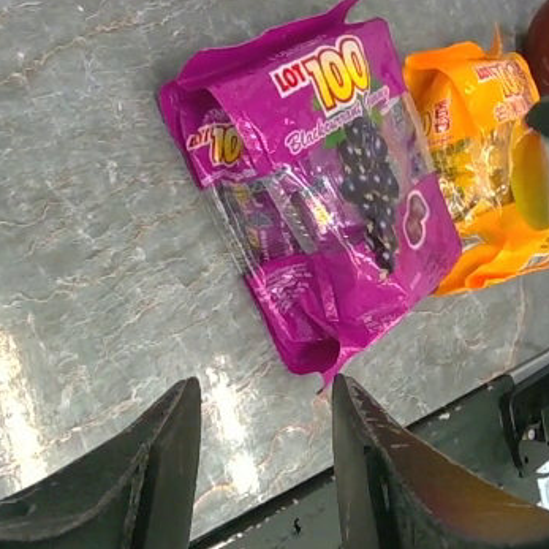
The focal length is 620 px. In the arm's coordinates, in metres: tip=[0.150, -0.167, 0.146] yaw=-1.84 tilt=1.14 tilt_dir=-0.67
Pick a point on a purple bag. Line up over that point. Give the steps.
Purple bag: at (291, 122)
Spot straight below the gripper: (47, 391)
Error right in the image ≈ 0.088 m
Error up in the image ≈ 0.122 m
Image right, in the arm's axes = (cos(yaw), sin(yaw)) = (cos(-1.84), sin(-1.84)) = (-0.266, -0.964)
Image up, in the arm's axes = (-sin(yaw), cos(yaw)) = (0.964, -0.266)
Move = error right × image right + error up × image up = 0.088 × (-0.266, -0.964) + 0.122 × (0.964, -0.266) = (0.094, -0.117) m
Target = tip + move = (0.150, -0.167) + (0.094, -0.117) = (0.244, -0.284) m
Distance to move = √(0.094² + (-0.117)²) = 0.150 m
Lined up before moving (within 0.02 m)? 0.150 ≥ 0.02, so no
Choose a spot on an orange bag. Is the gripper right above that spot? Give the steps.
Orange bag: at (507, 198)
Spot straight below the gripper: (47, 391)
Error right in the image ≈ 0.268 m
Error up in the image ≈ 0.120 m
Image right, in the arm's axes = (cos(yaw), sin(yaw)) = (cos(-1.84), sin(-1.84)) = (-0.266, -0.964)
Image up, in the arm's axes = (-sin(yaw), cos(yaw)) = (0.964, -0.266)
Move = error right × image right + error up × image up = 0.268 × (-0.266, -0.964) + 0.120 × (0.964, -0.266) = (0.044, -0.290) m
Target = tip + move = (0.150, -0.167) + (0.044, -0.290) = (0.194, -0.457) m
Distance to move = √(0.044² + (-0.290)²) = 0.293 m
Lined up (within 0.02 m)? 0.293 ≥ 0.02, so no
